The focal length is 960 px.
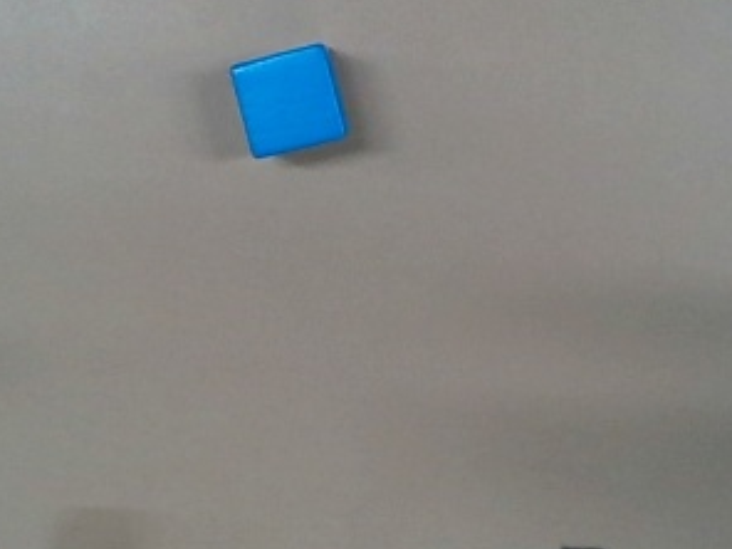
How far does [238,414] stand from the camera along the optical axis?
0.57m

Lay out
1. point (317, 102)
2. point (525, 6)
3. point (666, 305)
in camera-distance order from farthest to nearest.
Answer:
point (666, 305) > point (525, 6) > point (317, 102)

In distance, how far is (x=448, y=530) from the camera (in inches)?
23.20

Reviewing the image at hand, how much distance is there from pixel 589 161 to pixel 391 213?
0.12 m

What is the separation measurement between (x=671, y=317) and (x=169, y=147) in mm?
305

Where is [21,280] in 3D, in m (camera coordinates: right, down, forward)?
(-0.202, 0.003, 0.556)

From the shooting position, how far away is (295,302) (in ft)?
1.83

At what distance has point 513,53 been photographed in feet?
1.73

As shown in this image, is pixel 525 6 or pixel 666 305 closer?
pixel 525 6

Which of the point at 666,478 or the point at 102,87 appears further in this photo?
the point at 666,478

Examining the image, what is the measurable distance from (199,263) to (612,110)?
0.820 feet

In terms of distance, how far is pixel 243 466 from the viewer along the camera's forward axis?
0.58m

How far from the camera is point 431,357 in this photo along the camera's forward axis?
56.5 cm

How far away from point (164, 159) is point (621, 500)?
1.109ft

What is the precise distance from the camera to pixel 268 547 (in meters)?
0.59

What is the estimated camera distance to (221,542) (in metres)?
0.59

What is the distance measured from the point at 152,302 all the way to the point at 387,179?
0.508ft

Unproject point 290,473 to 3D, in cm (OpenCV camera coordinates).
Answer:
(-4.6, 11.9, 58.2)

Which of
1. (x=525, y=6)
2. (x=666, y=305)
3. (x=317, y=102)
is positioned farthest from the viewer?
(x=666, y=305)

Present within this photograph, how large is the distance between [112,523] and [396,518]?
0.17 meters

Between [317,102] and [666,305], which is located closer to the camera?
[317,102]

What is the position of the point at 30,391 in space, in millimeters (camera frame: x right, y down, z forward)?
(-200, 70, 571)

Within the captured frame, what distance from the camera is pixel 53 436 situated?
578 millimetres
